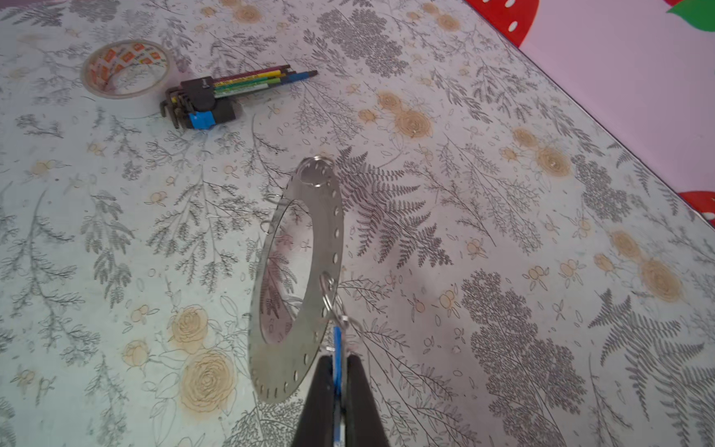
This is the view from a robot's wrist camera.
> I'd like the distance from the camera to the surface at (559, 17).
approx. 40.1 cm
> what is distance of the surface at (609, 355) to the camera
approx. 25.6 cm
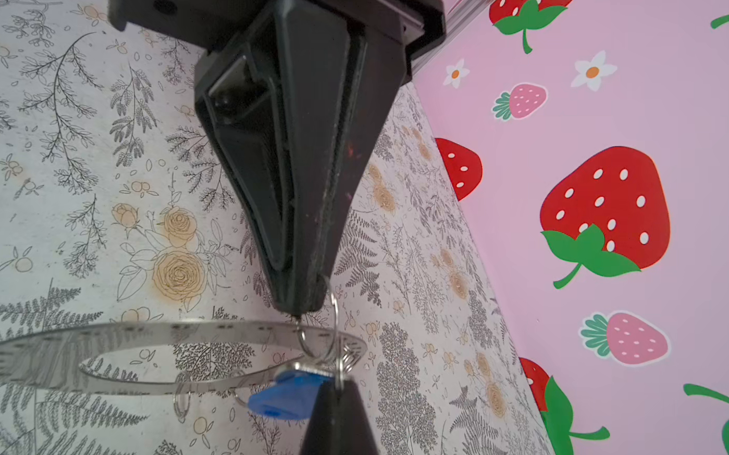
> I'd like the distance from the camera to the surface at (699, 223).
approx. 49.9 cm
> what is distance of the surface at (524, 168) to the camera
approx. 66.0 cm
